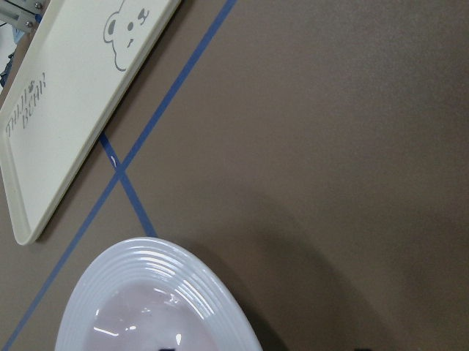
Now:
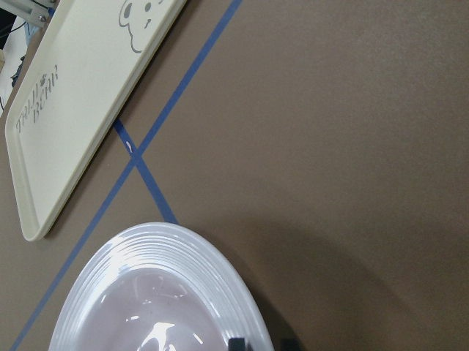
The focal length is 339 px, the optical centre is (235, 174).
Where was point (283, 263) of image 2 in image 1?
[246, 278]
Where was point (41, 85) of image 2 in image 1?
[29, 91]
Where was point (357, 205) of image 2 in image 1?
[307, 231]
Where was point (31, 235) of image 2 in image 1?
[23, 239]
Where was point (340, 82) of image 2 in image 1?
[296, 120]
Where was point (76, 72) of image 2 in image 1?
[63, 82]
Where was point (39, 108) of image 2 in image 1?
[28, 114]
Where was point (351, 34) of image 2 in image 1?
[307, 77]
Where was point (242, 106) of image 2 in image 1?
[214, 133]
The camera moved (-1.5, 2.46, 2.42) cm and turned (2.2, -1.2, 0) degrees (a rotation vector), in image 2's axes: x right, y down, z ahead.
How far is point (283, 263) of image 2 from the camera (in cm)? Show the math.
Match in image 1: (246, 278)
Lens distortion: small
With the camera's turn undone = (246, 278) rotated by (-2.2, 1.2, 0) degrees = (253, 293)
Parallax in x = 253 − 283 = -30 px
Pixels from centre = 253 − 235 = 18 px
Depth = (focal length × move right − pixels from centre × move ahead) / parallax = (339 × (-1.5) − 18 × 2.42) / (-30) = (-508.5 − 43.56) / (-30) = -552.06 / (-30) = 18.4 cm
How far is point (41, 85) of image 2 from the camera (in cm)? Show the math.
Match in image 1: (29, 91)
Lens distortion: small
With the camera's turn undone = (29, 91) rotated by (-2.2, 1.2, 0) degrees = (40, 106)
Parallax in y = 106 − 85 = 21 px
Pixels from centre = 106 − 174 = -68 px
Depth = (focal length × move down − pixels from centre × move ahead) / parallax = (339 × 2.46 − (-68) × 2.42) / 21 = (833.94 − (-164.56)) / 21 = 998.5 / 21 = 47.5 cm
